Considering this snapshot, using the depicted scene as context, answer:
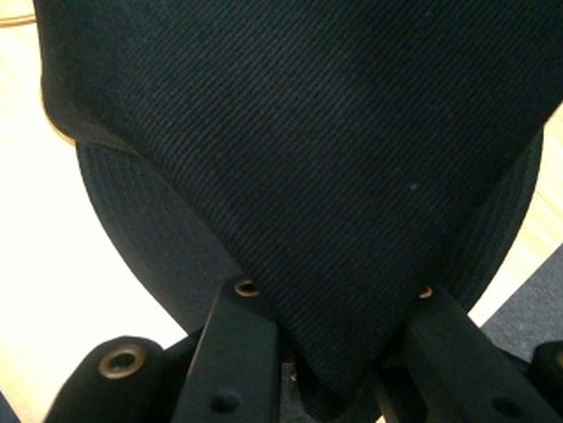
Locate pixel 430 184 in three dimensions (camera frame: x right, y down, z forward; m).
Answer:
(0.027, -0.005, 0.070)

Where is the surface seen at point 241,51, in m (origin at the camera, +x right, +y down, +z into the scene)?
(-0.007, -0.030, 0.071)

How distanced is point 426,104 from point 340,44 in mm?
19

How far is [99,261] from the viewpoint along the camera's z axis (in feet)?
1.136

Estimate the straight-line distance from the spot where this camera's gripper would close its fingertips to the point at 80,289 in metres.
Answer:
0.302

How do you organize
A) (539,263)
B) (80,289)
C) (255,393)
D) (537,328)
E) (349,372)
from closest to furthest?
(255,393)
(349,372)
(80,289)
(539,263)
(537,328)

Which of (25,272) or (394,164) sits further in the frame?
(25,272)

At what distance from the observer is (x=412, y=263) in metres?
0.072

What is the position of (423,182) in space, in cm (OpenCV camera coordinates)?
(2.6, -0.5, 7.0)

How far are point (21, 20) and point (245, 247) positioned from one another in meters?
0.463

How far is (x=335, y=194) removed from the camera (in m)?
0.071

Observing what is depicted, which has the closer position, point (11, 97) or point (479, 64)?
point (479, 64)

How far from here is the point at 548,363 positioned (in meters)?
0.059

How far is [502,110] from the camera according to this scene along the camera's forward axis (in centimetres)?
7.0

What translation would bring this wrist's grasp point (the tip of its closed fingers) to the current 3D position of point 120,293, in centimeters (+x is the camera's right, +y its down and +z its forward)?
(-15.1, 6.7, 22.8)

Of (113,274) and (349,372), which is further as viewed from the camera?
(113,274)

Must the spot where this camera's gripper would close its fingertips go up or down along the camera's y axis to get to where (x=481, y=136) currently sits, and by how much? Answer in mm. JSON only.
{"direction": "up", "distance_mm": 20}

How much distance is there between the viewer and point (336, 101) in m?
0.070

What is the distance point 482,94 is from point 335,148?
0.028 metres

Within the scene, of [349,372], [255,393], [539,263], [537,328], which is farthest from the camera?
[537,328]

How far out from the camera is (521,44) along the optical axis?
0.225 feet

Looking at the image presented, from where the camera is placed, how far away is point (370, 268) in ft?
0.235

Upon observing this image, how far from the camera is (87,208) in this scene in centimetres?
35.7

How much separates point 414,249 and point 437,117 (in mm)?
24

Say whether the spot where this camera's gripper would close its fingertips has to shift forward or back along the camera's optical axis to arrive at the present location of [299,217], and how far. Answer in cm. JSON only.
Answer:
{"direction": "back", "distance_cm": 4.0}

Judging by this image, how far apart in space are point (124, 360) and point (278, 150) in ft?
0.148
